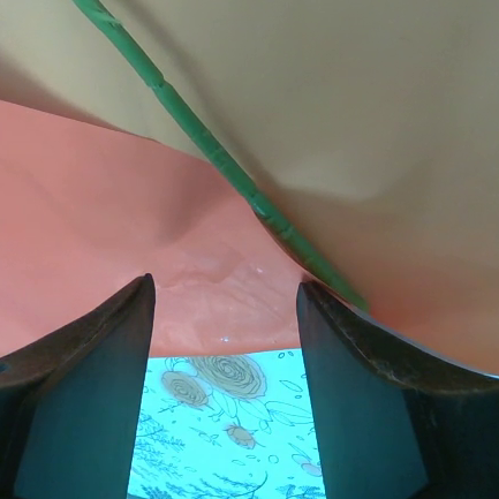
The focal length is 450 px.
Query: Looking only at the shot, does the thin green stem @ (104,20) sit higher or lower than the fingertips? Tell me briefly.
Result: In the shot, the thin green stem @ (104,20) appears higher than the fingertips.
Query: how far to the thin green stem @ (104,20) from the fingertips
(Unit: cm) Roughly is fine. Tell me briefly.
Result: About 9 centimeters straight-line.
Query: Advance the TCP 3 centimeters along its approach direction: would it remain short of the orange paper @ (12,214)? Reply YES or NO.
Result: YES
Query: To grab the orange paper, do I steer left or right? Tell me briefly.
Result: Left, that's it.
